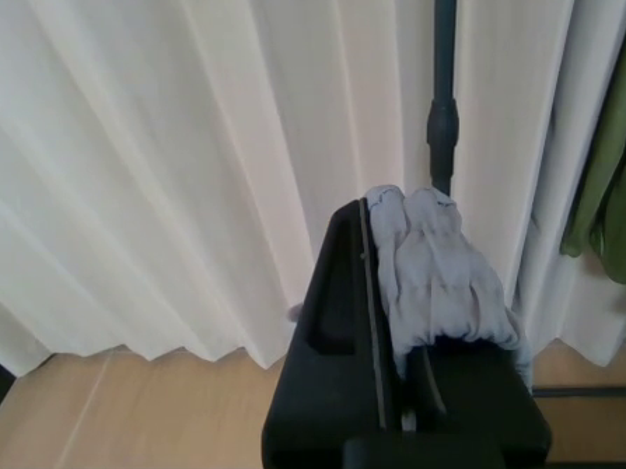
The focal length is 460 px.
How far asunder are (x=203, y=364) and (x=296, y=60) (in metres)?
0.971

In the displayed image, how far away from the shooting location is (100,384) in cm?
136.4

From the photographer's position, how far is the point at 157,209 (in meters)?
0.885

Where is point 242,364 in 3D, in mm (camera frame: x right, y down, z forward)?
(-196, 367, 1302)

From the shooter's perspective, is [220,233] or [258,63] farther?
[220,233]

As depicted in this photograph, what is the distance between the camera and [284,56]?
0.626 metres

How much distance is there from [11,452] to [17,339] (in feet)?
1.013

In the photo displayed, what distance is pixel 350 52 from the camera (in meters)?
0.660

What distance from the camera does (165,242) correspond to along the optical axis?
37.97 inches

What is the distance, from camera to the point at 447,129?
48.6 cm

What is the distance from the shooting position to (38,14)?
0.644m

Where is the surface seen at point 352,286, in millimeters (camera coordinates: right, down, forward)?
(8, 11, 94)

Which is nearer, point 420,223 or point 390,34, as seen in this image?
point 420,223

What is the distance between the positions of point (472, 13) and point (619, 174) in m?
0.339

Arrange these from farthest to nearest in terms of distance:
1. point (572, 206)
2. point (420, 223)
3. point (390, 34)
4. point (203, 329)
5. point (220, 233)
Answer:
point (203, 329), point (220, 233), point (572, 206), point (390, 34), point (420, 223)

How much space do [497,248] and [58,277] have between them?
3.243 feet

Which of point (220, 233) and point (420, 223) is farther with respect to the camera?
point (220, 233)

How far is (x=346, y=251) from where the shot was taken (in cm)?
10.3

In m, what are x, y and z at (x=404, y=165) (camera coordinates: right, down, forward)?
(0.146, -0.110, 0.725)

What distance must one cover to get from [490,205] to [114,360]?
1.183 meters

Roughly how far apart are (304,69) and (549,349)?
3.027 ft

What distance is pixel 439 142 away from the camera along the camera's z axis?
1.627 ft

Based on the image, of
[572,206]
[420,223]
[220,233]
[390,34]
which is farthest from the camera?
[220,233]
